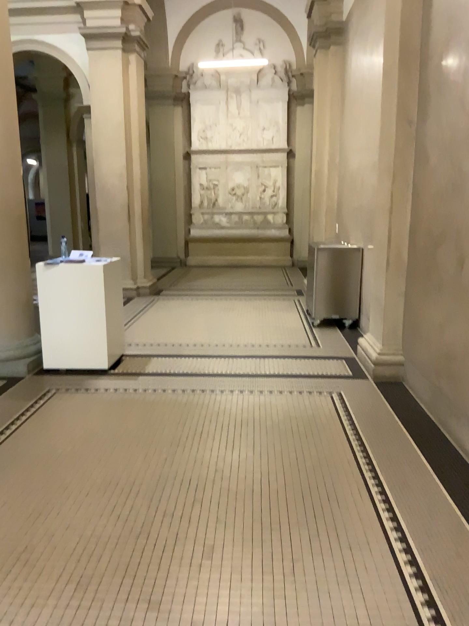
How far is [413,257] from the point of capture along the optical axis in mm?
4273

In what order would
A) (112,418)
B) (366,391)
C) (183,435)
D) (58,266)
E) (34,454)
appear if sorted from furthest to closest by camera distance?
(58,266) → (366,391) → (112,418) → (183,435) → (34,454)

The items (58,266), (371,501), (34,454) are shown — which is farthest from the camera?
(58,266)

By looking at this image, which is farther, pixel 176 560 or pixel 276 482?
pixel 276 482

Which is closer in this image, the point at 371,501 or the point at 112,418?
the point at 371,501

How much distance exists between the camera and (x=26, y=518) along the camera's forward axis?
253 cm

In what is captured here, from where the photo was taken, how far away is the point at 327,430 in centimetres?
355

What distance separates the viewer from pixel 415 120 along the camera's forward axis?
4160mm

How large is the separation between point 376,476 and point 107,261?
301 cm

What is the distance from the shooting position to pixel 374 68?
491 centimetres

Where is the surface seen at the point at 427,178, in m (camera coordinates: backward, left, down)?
(-3.88, -1.44, -0.95)

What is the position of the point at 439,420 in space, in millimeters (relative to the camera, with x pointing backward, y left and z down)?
(-3605, -1424, 790)

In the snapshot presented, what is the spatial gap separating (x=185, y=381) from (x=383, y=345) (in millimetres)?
1795

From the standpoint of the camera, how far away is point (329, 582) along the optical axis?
210cm

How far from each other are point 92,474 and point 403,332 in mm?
2846

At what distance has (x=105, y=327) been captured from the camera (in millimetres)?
4742

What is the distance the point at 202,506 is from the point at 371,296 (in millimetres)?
2787

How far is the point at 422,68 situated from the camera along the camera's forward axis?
4.03 m

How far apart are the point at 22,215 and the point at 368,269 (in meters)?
3.22

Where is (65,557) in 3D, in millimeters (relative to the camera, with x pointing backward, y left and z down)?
(-2242, 719, 1078)

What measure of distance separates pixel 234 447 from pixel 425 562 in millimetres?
1357

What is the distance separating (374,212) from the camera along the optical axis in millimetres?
4652

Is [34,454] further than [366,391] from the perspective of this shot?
No
